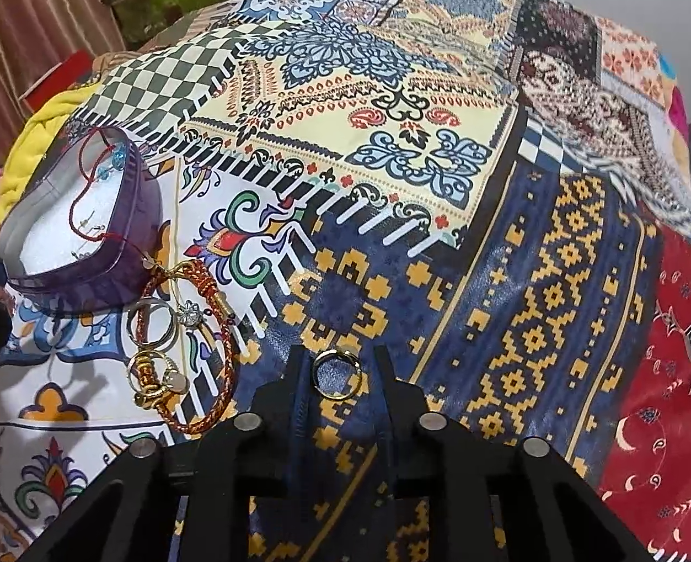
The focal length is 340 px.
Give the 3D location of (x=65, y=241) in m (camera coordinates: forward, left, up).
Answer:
(0.122, 0.135, 0.018)

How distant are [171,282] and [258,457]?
9.6 centimetres

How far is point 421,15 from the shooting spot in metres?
0.36

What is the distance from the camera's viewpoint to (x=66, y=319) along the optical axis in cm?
12.5

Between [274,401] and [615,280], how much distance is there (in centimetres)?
13.6

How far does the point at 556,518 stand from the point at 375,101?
6.72 inches

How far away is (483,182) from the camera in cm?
12.3

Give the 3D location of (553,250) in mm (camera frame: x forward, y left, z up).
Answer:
(115, -81, 11)

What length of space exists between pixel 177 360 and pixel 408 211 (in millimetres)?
106

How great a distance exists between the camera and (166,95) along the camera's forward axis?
189mm

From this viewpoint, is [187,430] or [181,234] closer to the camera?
[187,430]

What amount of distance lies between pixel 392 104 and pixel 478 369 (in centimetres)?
12.5

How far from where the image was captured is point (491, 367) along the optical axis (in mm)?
114

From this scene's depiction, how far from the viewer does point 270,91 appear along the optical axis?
16.3 centimetres

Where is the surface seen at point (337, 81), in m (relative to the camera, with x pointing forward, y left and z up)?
(0.158, 0.004, 0.105)

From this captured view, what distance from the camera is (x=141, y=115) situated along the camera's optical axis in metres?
0.18

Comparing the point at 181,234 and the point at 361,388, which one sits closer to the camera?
the point at 361,388

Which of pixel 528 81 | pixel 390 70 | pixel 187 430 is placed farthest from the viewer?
pixel 528 81

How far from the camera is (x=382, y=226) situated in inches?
4.97

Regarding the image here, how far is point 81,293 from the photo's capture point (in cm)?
11.6

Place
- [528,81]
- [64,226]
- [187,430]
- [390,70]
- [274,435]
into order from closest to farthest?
1. [274,435]
2. [187,430]
3. [64,226]
4. [390,70]
5. [528,81]

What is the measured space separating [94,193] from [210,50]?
0.13m

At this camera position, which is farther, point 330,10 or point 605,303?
point 330,10
